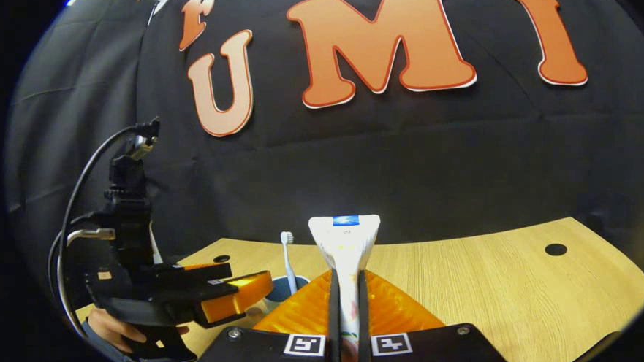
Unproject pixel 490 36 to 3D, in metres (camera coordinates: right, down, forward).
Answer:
(0.319, -0.321, 0.279)

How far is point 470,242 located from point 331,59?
1.795 ft

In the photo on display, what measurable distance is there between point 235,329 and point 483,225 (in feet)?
1.76

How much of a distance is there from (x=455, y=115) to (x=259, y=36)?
1.682 feet

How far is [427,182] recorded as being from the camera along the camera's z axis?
0.45m

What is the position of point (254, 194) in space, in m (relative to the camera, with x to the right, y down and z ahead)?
(-0.190, 0.044, 0.641)

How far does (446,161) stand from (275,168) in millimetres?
399

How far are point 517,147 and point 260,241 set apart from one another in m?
0.75

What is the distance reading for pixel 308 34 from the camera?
16.79 inches

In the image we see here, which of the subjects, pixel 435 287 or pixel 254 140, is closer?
pixel 435 287

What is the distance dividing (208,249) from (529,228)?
92.9 centimetres

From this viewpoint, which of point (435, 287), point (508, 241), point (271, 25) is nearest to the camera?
point (435, 287)

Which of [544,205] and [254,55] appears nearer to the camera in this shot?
[544,205]

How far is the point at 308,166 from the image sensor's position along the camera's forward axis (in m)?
0.54

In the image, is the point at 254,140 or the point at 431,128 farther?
the point at 254,140

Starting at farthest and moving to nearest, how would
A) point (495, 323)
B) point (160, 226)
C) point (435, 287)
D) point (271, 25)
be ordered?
point (160, 226), point (271, 25), point (435, 287), point (495, 323)

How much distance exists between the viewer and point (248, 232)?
70.9 centimetres

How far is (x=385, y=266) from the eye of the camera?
0.44 meters

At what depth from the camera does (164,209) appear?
2.500 feet

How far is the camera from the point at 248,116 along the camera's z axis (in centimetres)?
56.3

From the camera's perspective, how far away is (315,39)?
0.42 m

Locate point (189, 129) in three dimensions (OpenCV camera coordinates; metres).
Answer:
(-0.439, -0.184, 0.667)

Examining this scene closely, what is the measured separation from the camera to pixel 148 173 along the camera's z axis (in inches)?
28.94
